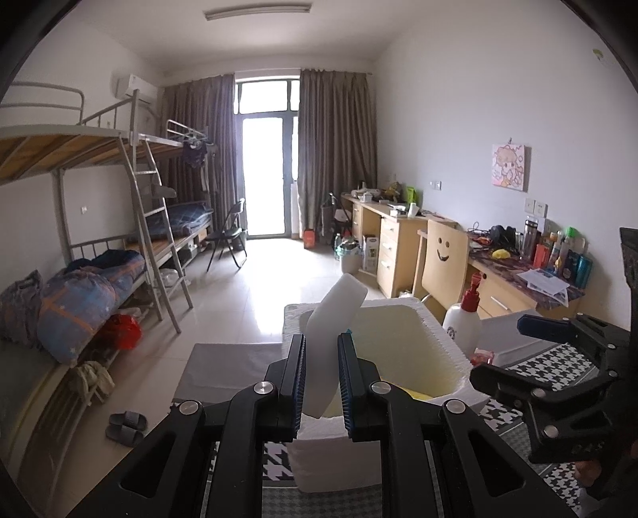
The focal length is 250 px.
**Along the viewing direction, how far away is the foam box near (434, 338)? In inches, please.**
The foam box near (434, 338) sits about 8.4 inches away.

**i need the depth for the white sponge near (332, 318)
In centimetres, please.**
13.2 centimetres from the camera.

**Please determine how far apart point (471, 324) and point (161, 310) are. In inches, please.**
That's roughly 75.1 inches.

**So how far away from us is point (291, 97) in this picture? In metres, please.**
2.713 metres or so.

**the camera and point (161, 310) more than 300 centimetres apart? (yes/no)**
No.

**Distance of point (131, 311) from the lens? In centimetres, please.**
139.7 centimetres from the camera.

